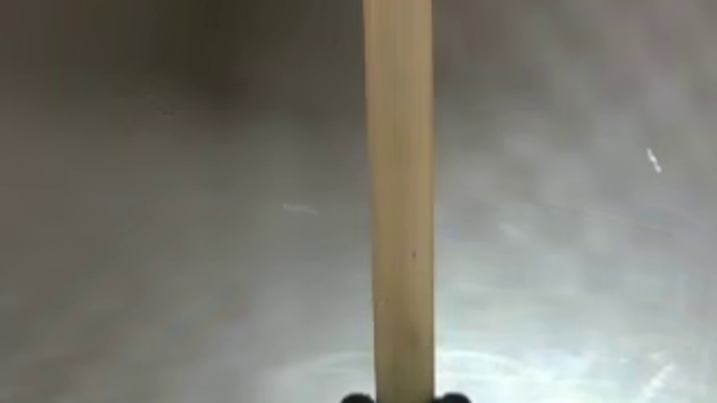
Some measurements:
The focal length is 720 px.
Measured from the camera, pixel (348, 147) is 7.6 inches away.
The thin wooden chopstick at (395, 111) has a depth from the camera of 3.3 inches.
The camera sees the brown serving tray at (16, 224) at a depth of 7.8 inches.
